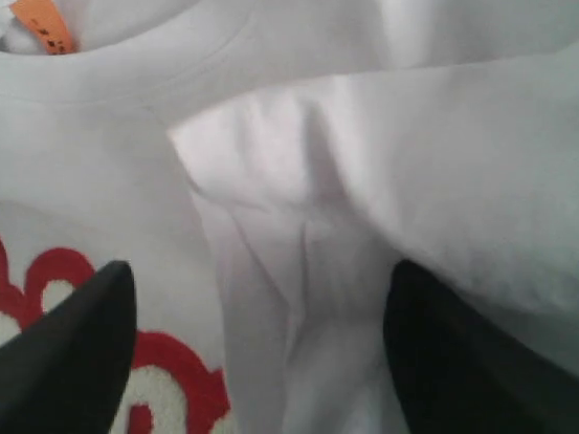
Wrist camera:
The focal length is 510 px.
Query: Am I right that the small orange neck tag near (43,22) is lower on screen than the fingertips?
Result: No.
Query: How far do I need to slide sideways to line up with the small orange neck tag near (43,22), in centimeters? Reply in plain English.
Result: The left/right displacement of the small orange neck tag near (43,22) relative to the tool tip is 7.8 cm to the left.
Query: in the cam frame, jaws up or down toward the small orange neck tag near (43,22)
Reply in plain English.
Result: For pointing at the small orange neck tag near (43,22), the required shift in the wrist image is up.
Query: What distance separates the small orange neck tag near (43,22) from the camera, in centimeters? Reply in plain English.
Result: Relative to the camera, the small orange neck tag near (43,22) sits at a depth of 18.8 cm.
